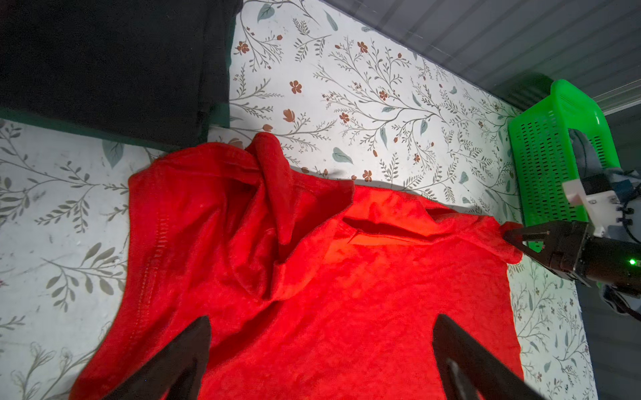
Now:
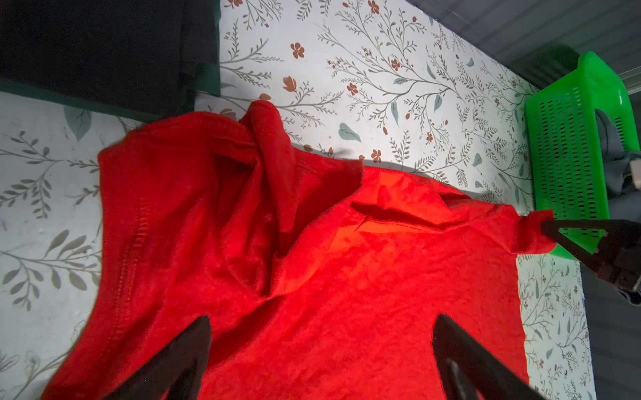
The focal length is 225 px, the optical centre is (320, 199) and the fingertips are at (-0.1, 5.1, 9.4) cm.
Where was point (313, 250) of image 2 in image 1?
[309, 259]
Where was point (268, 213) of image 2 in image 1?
[270, 227]
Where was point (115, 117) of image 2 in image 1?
[142, 148]
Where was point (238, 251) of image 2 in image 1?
[243, 260]
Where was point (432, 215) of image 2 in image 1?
[420, 228]
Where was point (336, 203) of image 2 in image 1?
[329, 218]
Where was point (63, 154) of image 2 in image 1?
[100, 179]
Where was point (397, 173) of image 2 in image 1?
[386, 191]
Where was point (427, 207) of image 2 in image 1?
[415, 221]
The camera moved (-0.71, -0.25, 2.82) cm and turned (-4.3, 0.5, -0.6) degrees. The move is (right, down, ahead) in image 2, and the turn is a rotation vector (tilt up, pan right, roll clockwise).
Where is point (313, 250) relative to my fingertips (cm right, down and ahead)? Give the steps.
In image 1: (309, 259)
Lens distortion: small
Without the rotation = (309, 259) rotated by (4.3, -0.5, 0.6) degrees = (307, 241)
Shift in y = 241 - 250 = -9 px, too small to triangulate
Depth by eye ~ 18.2 cm
Right of the camera ~ -0.6 cm
Down from the camera ~ 3.8 cm
Offset = (right, down, depth) - fingertips = (-0.6, 3.8, 18.2) - (-0.1, 5.1, 9.4) = (-0.5, -1.3, 8.8) cm
Would the fingertips close on that exact spot? no
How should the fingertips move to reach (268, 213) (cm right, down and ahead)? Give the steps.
In image 1: (270, 227)
Lens distortion: small
Without the rotation = (270, 227) rotated by (4.3, -0.5, 0.6) degrees = (268, 209)
Shift in y = 209 - 213 = -4 px, too small to triangulate
Depth by eye ~ 18.3 cm
Right of the camera = (x - centre x) * depth / focal length = (268 - 320) * 18.3 / 225 = -4.2 cm
Down from the camera = (y - centre y) * depth / focal length = (213 - 199) * 18.3 / 225 = 1.1 cm
Offset = (right, down, depth) - fingertips = (-4.2, 1.1, 18.3) - (-0.1, 5.1, 9.4) = (-4.1, -4.0, 8.9) cm
Would the fingertips close on that exact spot? no
